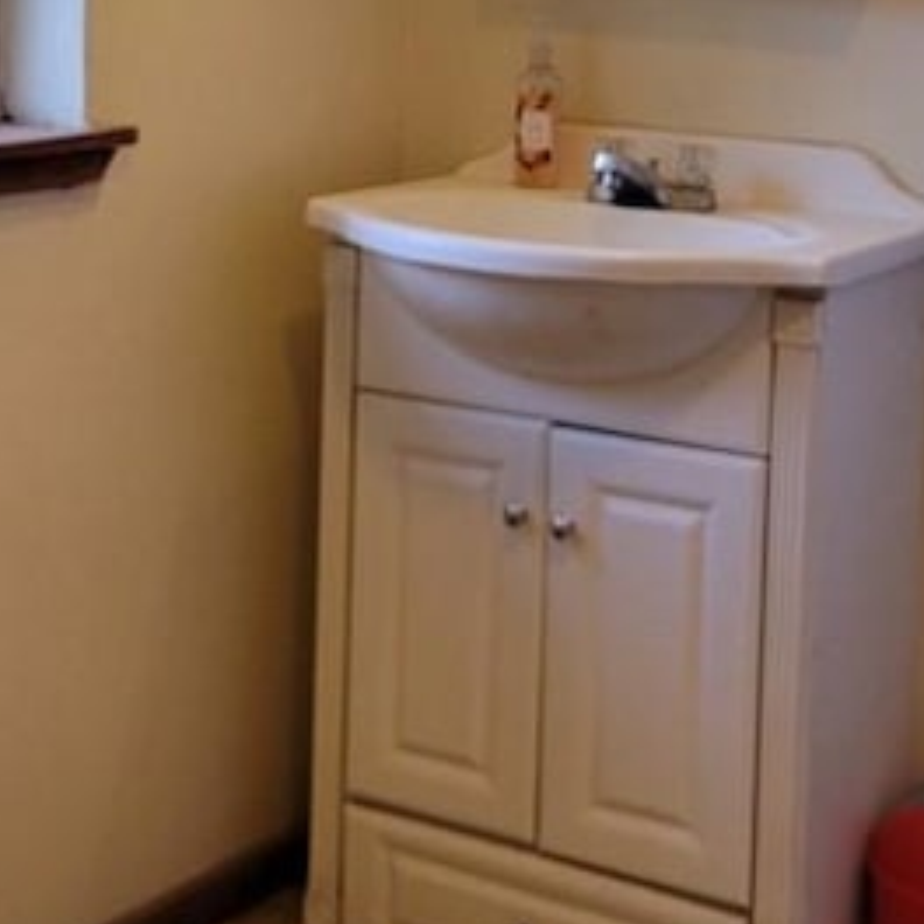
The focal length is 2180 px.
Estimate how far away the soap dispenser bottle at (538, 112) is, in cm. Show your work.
Opposite edges: (539, 43), (534, 180)
True size ≈ 17.3 cm
Size in pixels = sqrt((539 - 534)^2 + (180 - 43)^2) = 137 px
Depth = focal length * true size / size in pixels = 2180 * 17.3 / 137 = 275.3 cm
